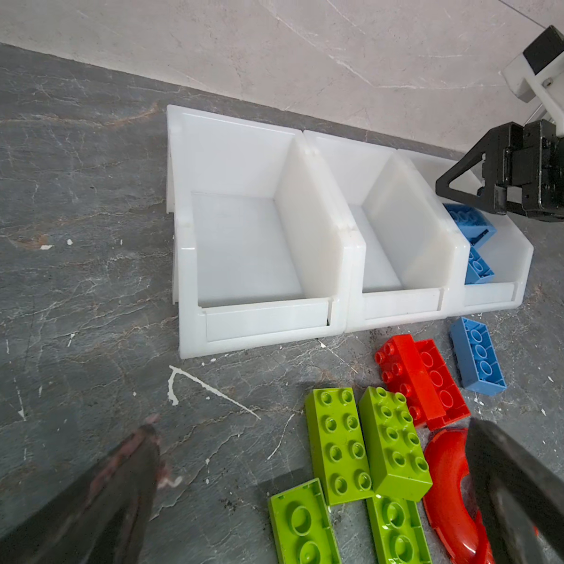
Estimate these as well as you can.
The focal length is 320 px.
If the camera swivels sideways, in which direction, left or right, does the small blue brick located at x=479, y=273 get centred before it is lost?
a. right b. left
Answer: a
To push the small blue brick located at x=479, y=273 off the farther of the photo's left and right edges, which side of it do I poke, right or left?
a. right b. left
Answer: a
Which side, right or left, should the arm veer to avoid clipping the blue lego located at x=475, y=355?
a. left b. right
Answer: a
